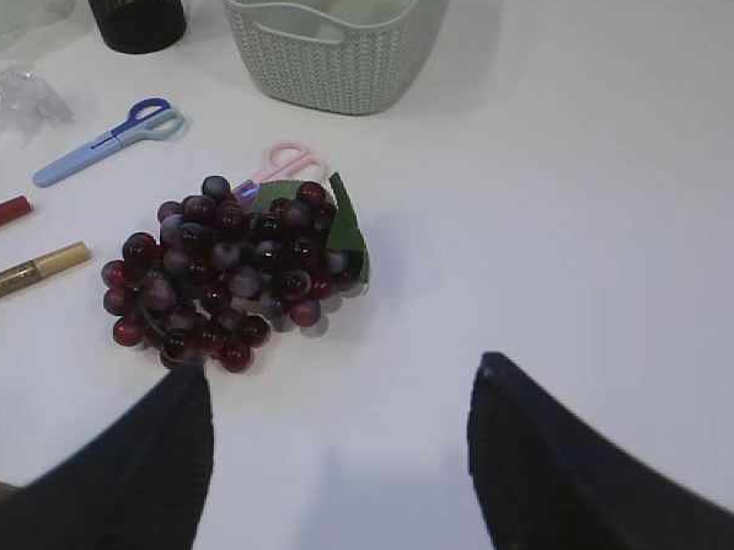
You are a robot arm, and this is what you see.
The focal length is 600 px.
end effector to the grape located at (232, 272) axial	8.2 in
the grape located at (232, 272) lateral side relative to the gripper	Left
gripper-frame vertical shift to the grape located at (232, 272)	Down: 3.3 in
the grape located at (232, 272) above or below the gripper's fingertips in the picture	Above
